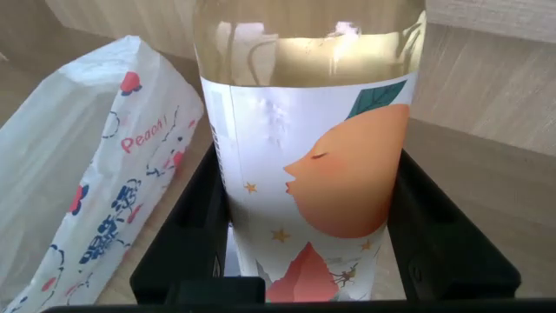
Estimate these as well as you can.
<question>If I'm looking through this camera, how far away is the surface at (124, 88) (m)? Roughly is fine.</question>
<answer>0.33 m</answer>
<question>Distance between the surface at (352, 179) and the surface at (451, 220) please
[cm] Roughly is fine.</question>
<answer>3 cm</answer>
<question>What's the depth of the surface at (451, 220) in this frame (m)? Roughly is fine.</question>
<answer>0.08 m</answer>
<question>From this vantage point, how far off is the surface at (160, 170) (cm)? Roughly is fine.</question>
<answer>38 cm</answer>
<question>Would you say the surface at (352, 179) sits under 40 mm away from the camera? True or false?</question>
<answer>False</answer>
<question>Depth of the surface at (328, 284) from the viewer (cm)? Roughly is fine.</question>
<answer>11 cm</answer>
